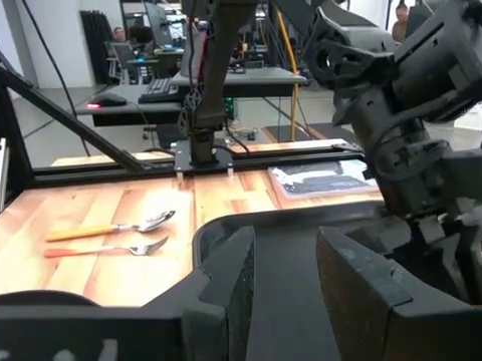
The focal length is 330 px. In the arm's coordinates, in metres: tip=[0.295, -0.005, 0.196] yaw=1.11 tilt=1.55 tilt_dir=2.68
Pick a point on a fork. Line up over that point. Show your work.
Fork: pixel (144, 250)
Spot straight below the gripper: below the picture
Gap right in the picture ≈ -0.179 m
Gap up in the picture ≈ 0.306 m
Picture right, in the arm's axes = (cos(yaw), sin(yaw)) = (cos(1.11), sin(1.11)) = (0.445, 0.896)
Picture up, in the arm's axes = (-sin(yaw), cos(yaw)) = (-0.896, 0.445)
Move = gap right * picture right + gap up * picture up = -0.179 * (0.445, 0.896) + 0.306 * (-0.896, 0.445) = (-0.354, -0.024) m
Target = tip + move = (0.295, -0.005) + (-0.354, -0.024) = (-0.059, -0.029) m
Length of the move = sqrt((-0.354)^2 + (-0.024)^2) = 0.355 m
Lined up before the move (within 0.02 m)? 0.355 >= 0.02, so no
